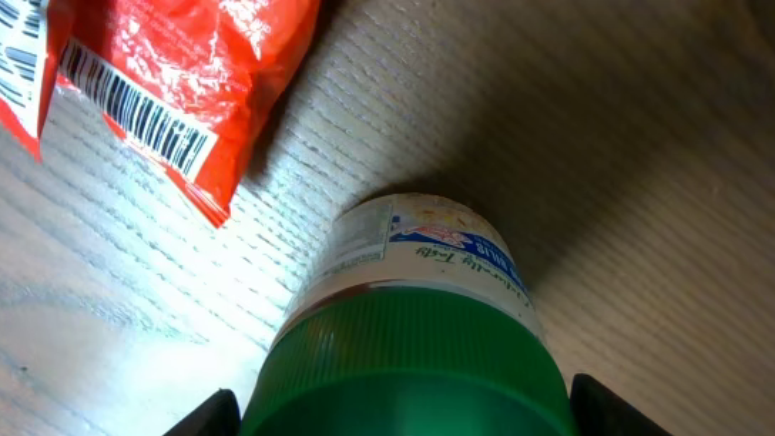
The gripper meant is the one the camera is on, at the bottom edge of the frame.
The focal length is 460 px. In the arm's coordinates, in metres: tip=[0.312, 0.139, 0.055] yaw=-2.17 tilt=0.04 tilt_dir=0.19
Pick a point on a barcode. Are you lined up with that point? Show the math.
Barcode: at (175, 137)
Where the gripper would land: (401, 279)
Gap right in the picture ≈ -0.054 m
Gap up in the picture ≈ 0.051 m
Picture right, in the arm's axes = (cos(yaw), sin(yaw)) = (cos(-2.17), sin(-2.17)) = (-0.564, -0.826)
Picture up, in the arm's axes = (-sin(yaw), cos(yaw)) = (0.826, -0.564)
Move = gap right × picture right + gap up × picture up = -0.054 × (-0.564, -0.826) + 0.051 × (0.826, -0.564) = (0.073, 0.016) m
Target = tip + move = (0.312, 0.139) + (0.073, 0.016) = (0.385, 0.155) m
Length of the move = √(0.073² + 0.016²) = 0.075 m
Lined up (within 0.02 m)? 0.075 ≥ 0.02, so no
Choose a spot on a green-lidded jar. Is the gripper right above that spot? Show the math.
Green-lidded jar: at (453, 372)
Where the gripper would land: (401, 279)
Gap right in the picture ≈ 0.009 m
Gap up in the picture ≈ 0.026 m, ignoring height (the point only appears below the landing spot because of the viewpoint)
Picture right, in the arm's axes = (cos(yaw), sin(yaw)) = (cos(-2.17), sin(-2.17)) = (-0.564, -0.826)
Picture up, in the arm's axes = (-sin(yaw), cos(yaw)) = (0.826, -0.564)
Move = gap right × picture right + gap up × picture up = 0.009 × (-0.564, -0.826) + 0.026 × (0.826, -0.564) = (0.016, -0.022) m
Target = tip + move = (0.312, 0.139) + (0.016, -0.022) = (0.328, 0.117) m
Length of the move = √(0.016² + (-0.022)²) = 0.027 m
Lined up (within 0.02 m)? 0.027 ≥ 0.02, so no
